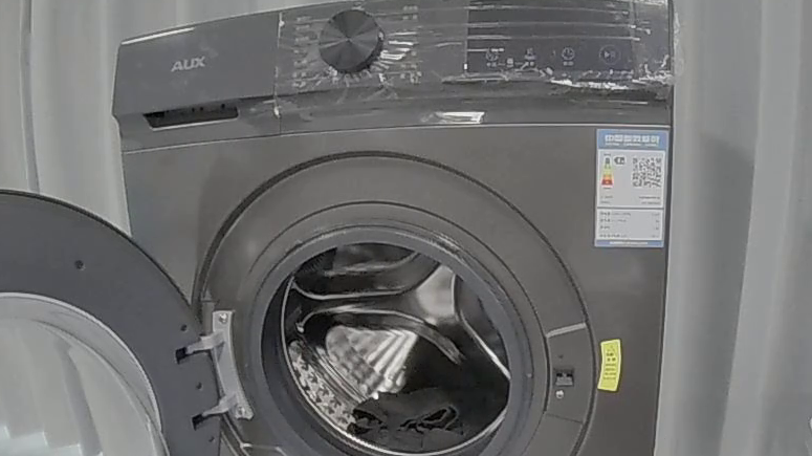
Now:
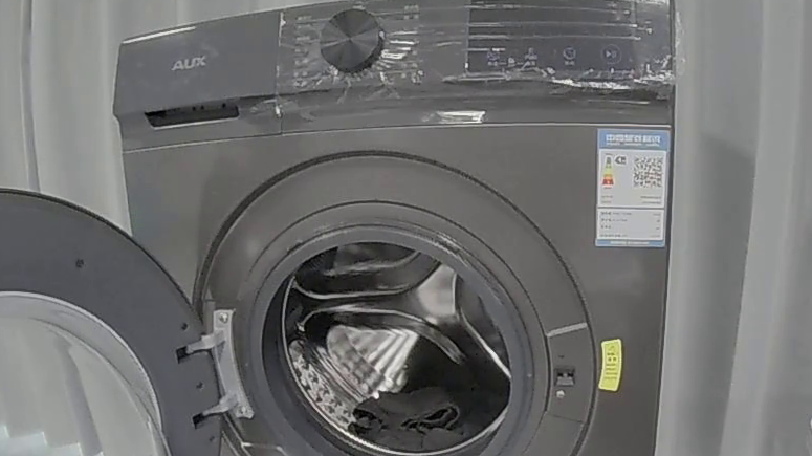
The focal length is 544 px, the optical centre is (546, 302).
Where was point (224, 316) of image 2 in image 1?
[223, 316]
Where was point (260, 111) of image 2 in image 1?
[259, 112]
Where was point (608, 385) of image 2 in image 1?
[607, 385]
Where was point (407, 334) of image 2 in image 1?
[405, 335]
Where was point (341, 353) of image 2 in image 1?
[340, 354]
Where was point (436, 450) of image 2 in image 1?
[435, 450]
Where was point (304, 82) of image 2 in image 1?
[303, 83]
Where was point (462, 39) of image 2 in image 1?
[461, 39]
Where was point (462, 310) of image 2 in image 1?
[461, 311]
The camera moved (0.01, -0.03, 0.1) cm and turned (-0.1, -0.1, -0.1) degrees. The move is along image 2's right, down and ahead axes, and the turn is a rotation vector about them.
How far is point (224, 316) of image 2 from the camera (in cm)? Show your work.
Same point in image 1: (223, 316)
Lens distortion: too large to triangulate
Depth ≈ 55.9 cm
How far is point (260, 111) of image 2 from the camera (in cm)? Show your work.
Same point in image 1: (259, 112)
Lens distortion: too large to triangulate
Depth ≈ 48.3 cm
